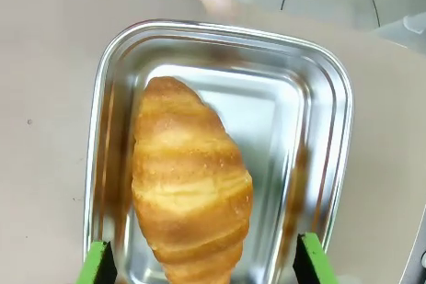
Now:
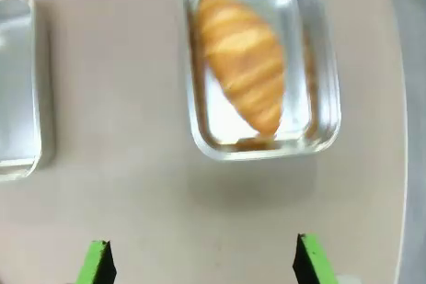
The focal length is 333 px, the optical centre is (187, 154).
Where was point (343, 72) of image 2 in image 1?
[342, 227]
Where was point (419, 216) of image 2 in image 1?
hidden
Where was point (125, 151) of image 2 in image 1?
[23, 262]
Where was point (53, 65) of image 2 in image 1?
out of view
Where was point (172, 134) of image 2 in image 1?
[80, 261]
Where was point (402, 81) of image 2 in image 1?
[416, 244]
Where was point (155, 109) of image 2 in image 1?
[61, 225]
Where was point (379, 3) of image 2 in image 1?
out of view
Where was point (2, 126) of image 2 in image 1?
out of view
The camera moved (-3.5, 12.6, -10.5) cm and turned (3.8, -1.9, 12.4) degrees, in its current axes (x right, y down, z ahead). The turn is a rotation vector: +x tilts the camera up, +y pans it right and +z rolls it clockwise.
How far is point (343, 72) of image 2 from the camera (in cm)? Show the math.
In image 1: (342, 227)
Lens distortion: too large to triangulate
Depth: about 31.4 cm
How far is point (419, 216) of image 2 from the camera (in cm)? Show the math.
In image 1: hidden, so can't triangulate
Depth: about 119.8 cm
